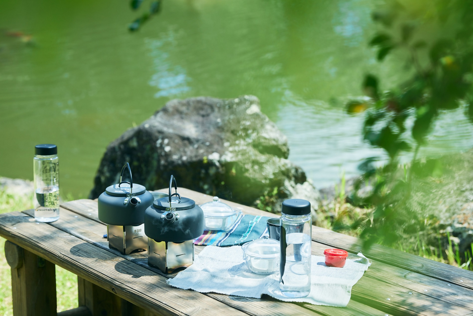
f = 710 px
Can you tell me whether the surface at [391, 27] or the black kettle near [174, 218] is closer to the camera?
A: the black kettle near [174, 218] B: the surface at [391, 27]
B
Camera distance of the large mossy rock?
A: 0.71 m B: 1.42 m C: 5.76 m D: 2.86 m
D
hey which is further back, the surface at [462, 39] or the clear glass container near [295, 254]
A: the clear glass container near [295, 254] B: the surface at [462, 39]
A
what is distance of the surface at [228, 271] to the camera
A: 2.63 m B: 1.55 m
B
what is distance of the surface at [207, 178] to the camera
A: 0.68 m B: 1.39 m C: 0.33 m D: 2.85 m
D
